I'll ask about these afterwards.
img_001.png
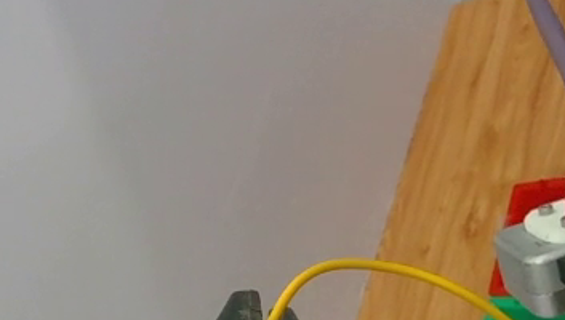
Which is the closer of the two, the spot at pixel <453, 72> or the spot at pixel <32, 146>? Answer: spot at pixel <32, 146>
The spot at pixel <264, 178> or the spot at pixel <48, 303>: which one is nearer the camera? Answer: spot at pixel <48, 303>
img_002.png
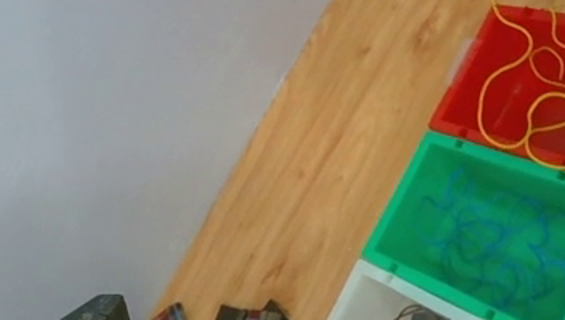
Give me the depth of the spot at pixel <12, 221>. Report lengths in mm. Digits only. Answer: 655
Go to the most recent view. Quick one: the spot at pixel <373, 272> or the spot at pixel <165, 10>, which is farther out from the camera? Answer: spot at pixel <165, 10>
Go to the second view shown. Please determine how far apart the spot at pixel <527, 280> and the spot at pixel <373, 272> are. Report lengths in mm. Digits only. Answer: 125
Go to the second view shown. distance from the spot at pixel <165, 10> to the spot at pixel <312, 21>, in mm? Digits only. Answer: 200
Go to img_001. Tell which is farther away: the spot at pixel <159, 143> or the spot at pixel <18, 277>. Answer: spot at pixel <159, 143>
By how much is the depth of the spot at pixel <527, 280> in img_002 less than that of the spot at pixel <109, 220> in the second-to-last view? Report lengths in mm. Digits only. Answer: 169
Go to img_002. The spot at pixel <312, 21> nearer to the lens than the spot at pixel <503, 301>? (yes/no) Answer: no
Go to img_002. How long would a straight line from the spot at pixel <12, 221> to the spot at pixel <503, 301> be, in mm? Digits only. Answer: 454
